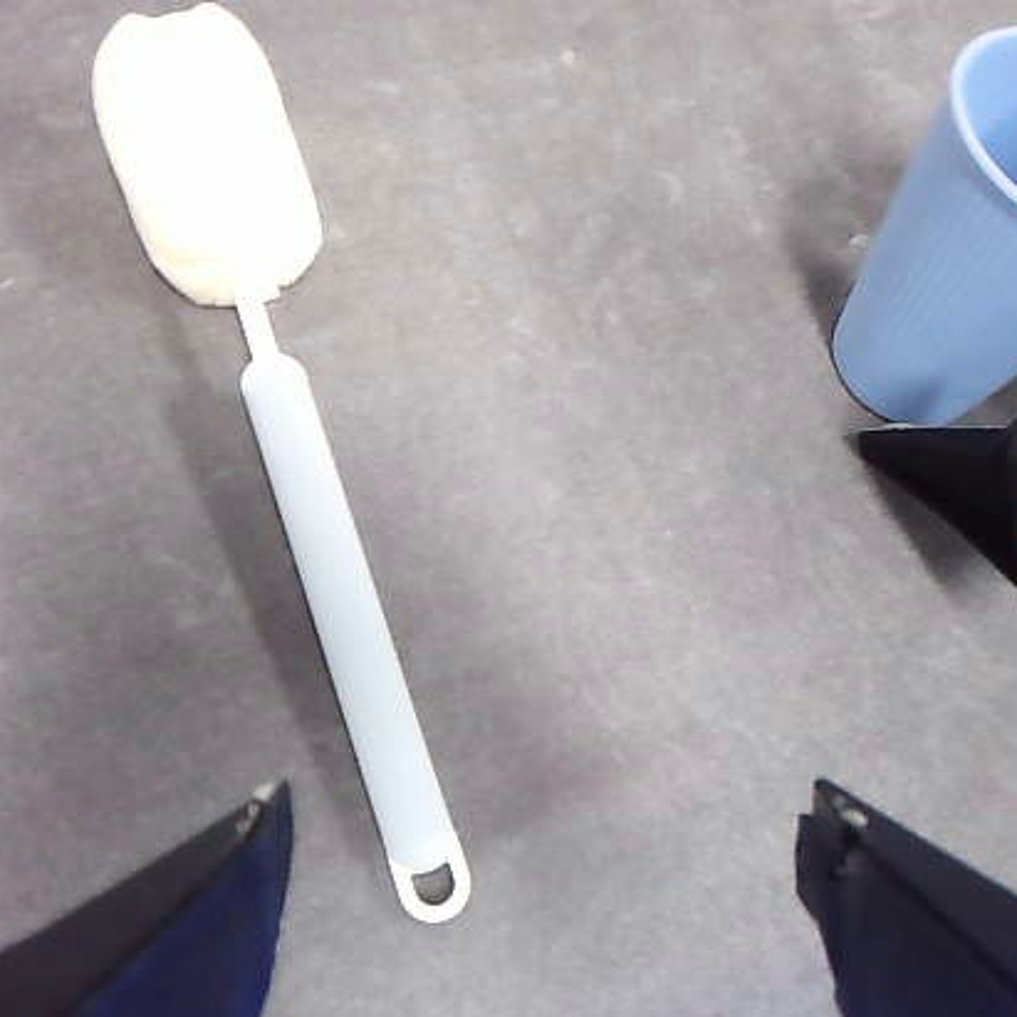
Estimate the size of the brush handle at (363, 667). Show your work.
Real size ≈ 16.8 cm
Edge pixels: (261, 354), (445, 919)
Size in the image = √((445 − 261)² + (919 − 354)²) = 594 px
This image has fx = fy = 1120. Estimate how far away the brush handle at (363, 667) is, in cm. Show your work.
Distance from the camera = focal length × real size / size in the image = 1120 × 16.8 / 594 = 31.7 cm
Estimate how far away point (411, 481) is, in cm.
34.8
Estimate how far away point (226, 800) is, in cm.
29.6
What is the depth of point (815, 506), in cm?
37.7
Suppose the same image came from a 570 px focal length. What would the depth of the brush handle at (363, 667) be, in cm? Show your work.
Distance from the camera = focal length × real size / size in the image = 570 × 16.8 / 594 = 16.1 cm
